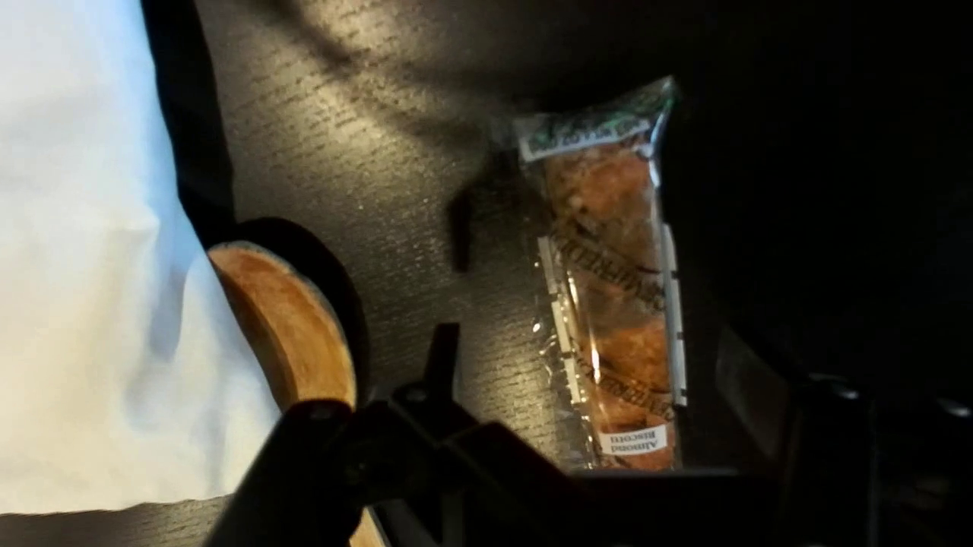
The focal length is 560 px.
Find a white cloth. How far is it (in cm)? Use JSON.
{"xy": [140, 411], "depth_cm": 17.2}
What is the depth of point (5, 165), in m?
0.14
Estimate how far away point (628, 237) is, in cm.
13.8
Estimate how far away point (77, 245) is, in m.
0.15
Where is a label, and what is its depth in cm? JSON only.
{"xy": [640, 441], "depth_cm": 16.9}
